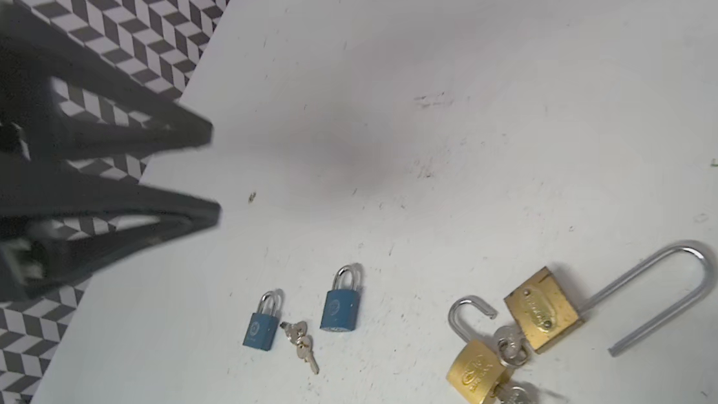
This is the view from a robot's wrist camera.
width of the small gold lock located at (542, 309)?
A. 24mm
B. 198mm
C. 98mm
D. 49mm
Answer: A
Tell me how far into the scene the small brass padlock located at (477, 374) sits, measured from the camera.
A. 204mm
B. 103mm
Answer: A
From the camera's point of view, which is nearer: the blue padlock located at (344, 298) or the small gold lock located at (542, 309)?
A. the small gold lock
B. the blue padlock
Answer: A
